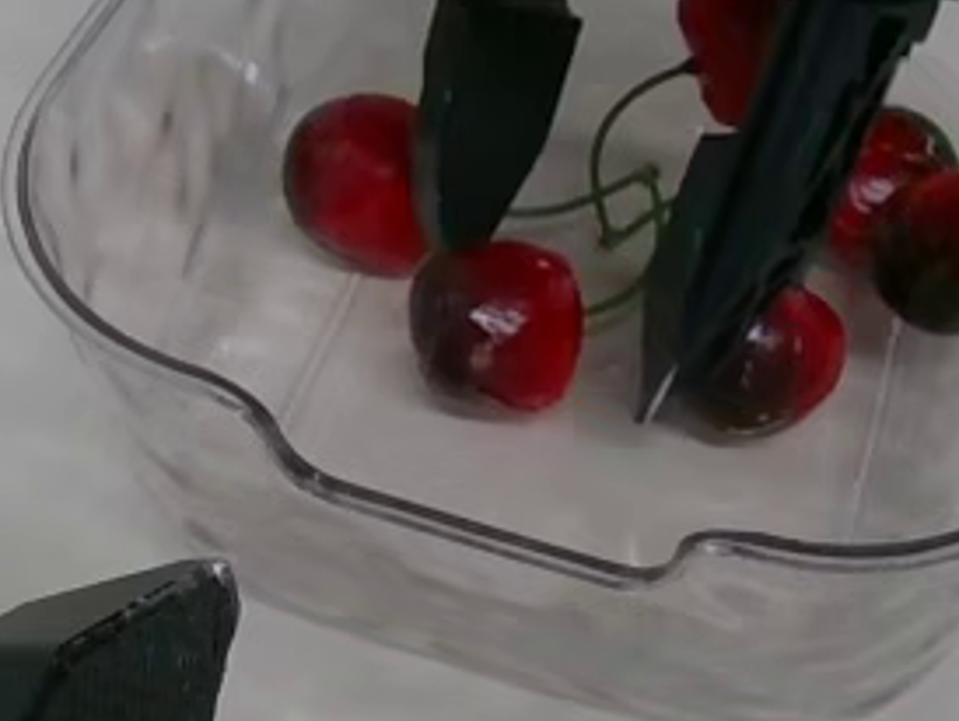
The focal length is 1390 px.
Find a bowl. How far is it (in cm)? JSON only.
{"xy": [159, 278], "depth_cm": 25.5}
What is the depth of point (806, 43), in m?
0.184
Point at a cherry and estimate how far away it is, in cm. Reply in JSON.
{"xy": [491, 309], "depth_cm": 22.9}
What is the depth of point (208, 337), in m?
0.254
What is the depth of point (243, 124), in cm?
27.3
